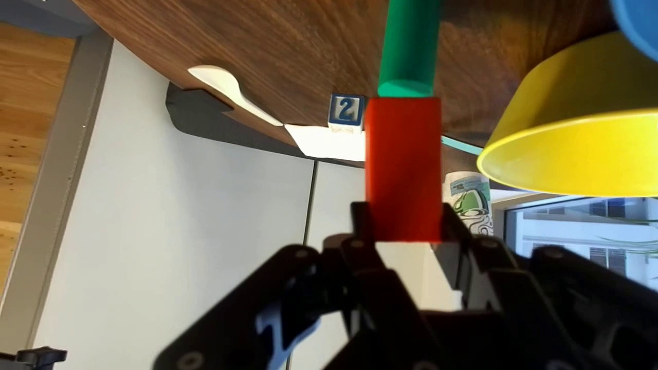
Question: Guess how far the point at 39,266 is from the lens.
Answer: 57.6in.

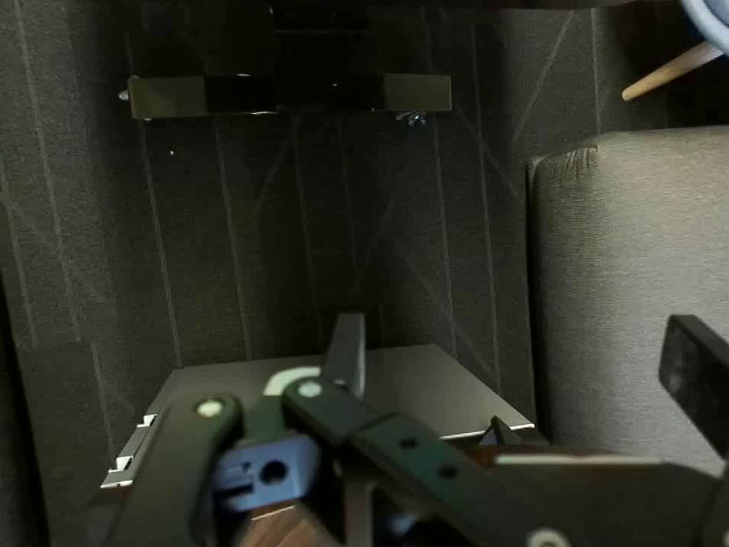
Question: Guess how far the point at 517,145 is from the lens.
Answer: 48.5in.

